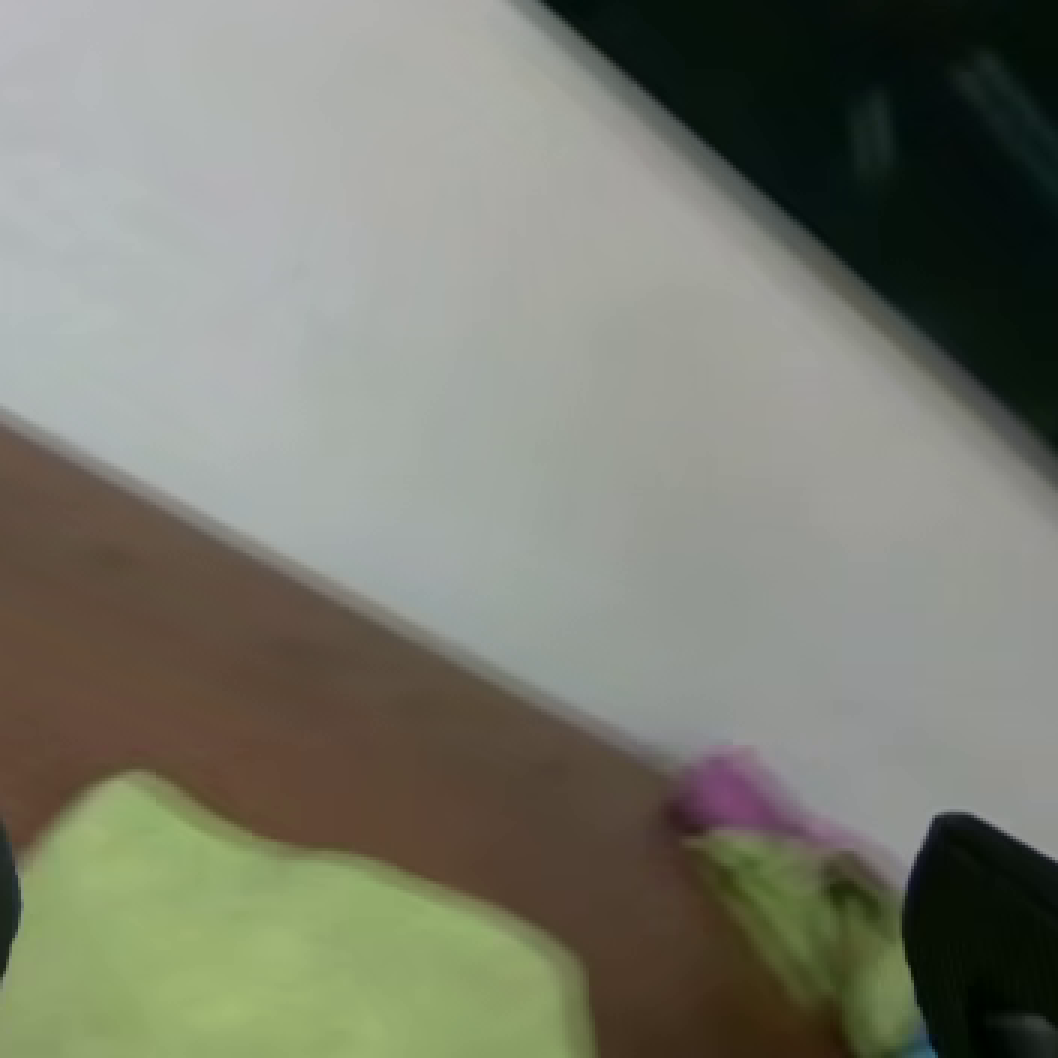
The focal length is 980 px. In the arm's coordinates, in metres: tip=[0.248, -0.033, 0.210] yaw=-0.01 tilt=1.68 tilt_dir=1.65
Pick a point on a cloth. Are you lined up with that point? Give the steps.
Cloth: pixel (296, 954)
Going straight down, the gripper lands: below the picture
Gap right in the picture ≈ 0.085 m
Gap up in the picture ≈ 0.237 m
Picture right, in the arm's axes = (cos(yaw), sin(yaw)) = (cos(-0.01), sin(-0.01)) = (1.000, -0.010)
Picture up, in the arm's axes = (-sin(yaw), cos(yaw)) = (0.010, 1.000)
Move = gap right · picture right + gap up · picture up = 0.085 · (1.000, -0.010) + 0.237 · (0.010, 1.000) = (0.087, 0.236) m
Target = tip + move = (0.248, -0.033) + (0.087, 0.236) = (0.335, 0.203) m
Length of the move = √(0.087² + 0.236²) = 0.252 m
Lined up (within 0.02 m)? 0.252 ≥ 0.02, so no
